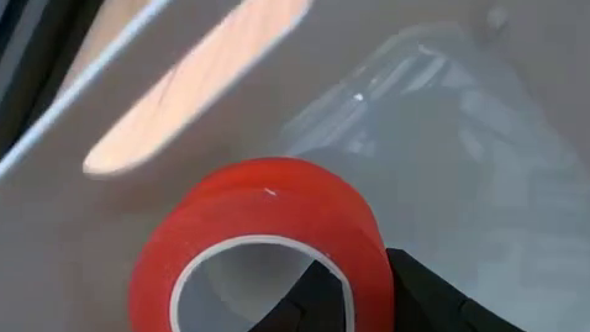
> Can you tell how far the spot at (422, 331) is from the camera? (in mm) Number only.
69
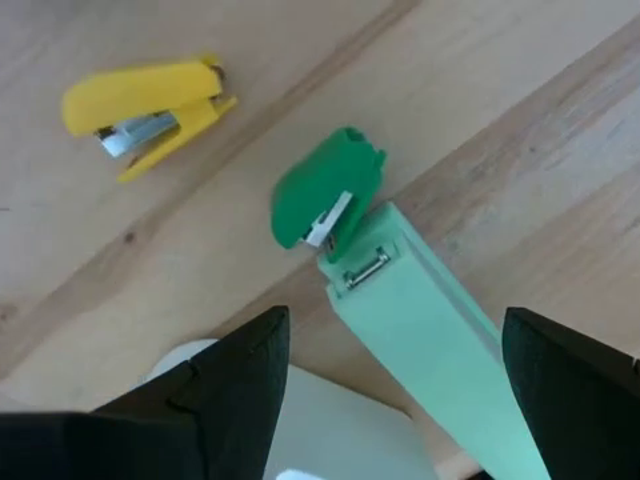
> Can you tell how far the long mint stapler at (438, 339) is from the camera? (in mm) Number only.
123
